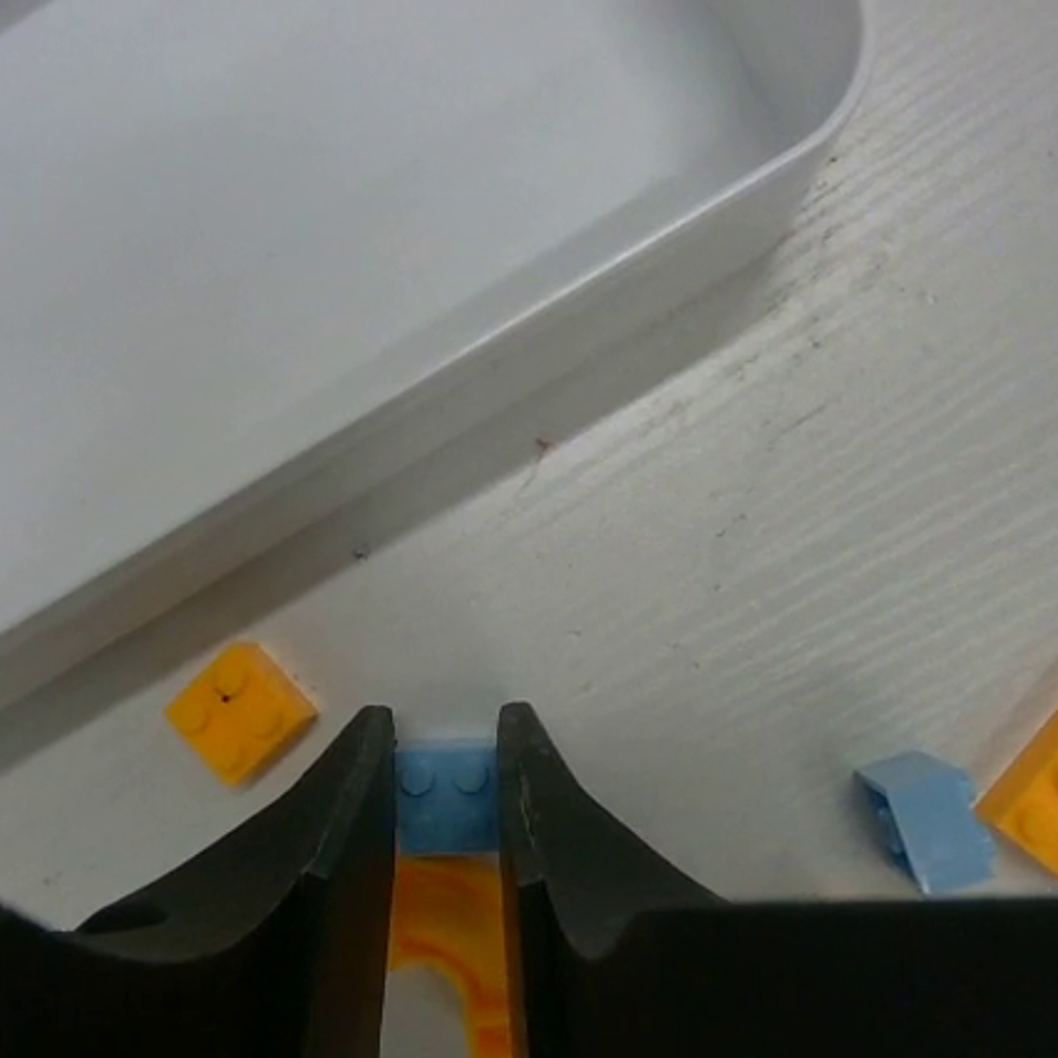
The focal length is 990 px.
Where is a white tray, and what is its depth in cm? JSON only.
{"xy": [172, 269], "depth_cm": 15.7}
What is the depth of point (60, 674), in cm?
16.0
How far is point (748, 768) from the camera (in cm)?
15.0
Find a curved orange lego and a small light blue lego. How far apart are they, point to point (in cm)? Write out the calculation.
Curved orange lego: pixel (443, 897), depth ≈ 15.2 cm
Small light blue lego: pixel (917, 793), depth ≈ 13.3 cm
Gap across the image ≈ 6.8 cm
Depth gap = 15.2 - 13.3 = 1.9 cm
Distance = sqrt(gap across the image^2 + depth gap^2) = sqrt(6.8^2 + 1.9^2) = 7.1 cm
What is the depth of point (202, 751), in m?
0.15
